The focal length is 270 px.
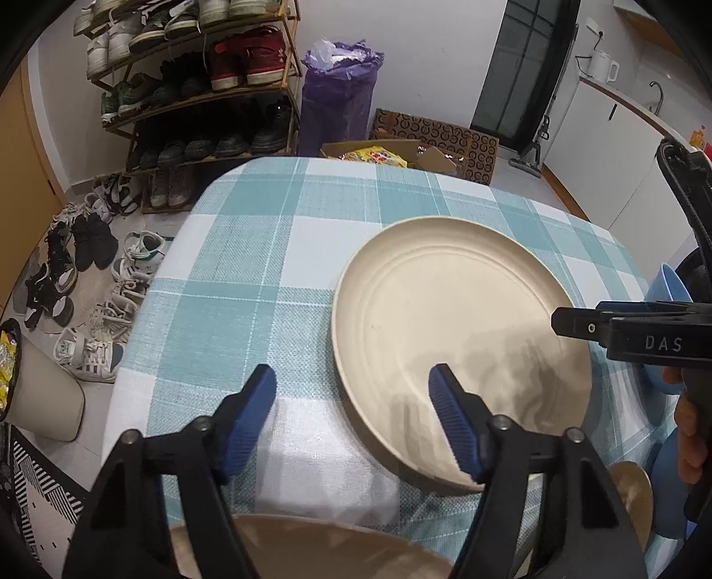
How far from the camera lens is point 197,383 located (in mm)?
138

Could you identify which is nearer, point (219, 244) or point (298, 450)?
point (298, 450)

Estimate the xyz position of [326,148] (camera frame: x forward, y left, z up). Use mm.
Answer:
(605, 67, 365)

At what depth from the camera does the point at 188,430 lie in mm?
66

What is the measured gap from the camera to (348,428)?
13.7 centimetres

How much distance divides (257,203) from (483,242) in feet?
0.669

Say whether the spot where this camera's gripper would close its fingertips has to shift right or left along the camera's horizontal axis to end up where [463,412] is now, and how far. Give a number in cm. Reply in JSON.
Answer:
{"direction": "right", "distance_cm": 3.7}

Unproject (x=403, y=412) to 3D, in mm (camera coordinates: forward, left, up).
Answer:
(138, -27, -64)

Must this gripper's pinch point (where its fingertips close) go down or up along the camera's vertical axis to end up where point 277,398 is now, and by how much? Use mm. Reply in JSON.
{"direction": "down", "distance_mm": 23}

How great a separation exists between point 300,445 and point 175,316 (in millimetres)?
119

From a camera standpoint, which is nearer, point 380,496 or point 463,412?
point 463,412

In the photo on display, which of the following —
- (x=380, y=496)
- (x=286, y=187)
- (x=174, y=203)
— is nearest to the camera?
(x=380, y=496)

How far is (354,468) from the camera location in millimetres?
124

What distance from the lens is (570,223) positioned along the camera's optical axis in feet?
0.996

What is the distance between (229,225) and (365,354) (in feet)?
0.525

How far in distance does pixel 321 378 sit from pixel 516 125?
197.3 cm

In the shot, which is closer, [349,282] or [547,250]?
[349,282]

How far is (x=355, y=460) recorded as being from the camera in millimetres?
127

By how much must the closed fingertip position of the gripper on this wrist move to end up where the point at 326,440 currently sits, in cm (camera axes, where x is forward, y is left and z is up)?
(0.1, 1.4, -4.3)

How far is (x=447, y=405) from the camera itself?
0.305ft

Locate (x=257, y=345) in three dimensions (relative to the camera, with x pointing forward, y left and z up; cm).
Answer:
(15.8, 5.9, -3.0)

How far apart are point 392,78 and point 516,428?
1000mm

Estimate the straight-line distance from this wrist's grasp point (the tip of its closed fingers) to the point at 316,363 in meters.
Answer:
0.034

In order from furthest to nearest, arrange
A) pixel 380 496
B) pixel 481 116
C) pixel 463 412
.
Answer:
pixel 481 116, pixel 380 496, pixel 463 412

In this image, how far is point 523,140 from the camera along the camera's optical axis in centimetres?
134.8

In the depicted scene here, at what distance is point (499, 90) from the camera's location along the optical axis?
1130 mm

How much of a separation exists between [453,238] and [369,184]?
112mm
